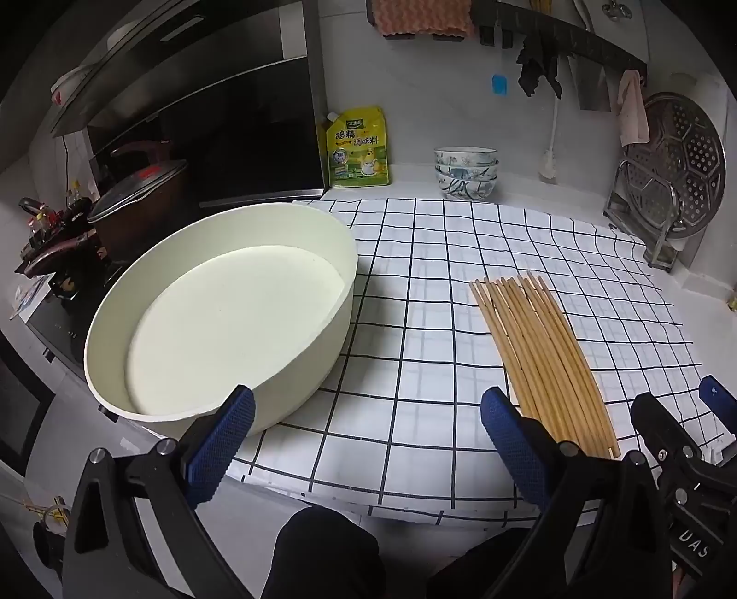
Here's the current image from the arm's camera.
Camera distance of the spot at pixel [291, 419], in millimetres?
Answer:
201 millimetres
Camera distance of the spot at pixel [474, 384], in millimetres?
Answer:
218 millimetres
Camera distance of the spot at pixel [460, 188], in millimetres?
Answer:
431 millimetres
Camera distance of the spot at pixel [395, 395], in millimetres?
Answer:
217 millimetres
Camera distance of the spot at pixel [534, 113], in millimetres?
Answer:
395 millimetres
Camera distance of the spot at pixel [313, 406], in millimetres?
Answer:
211 millimetres
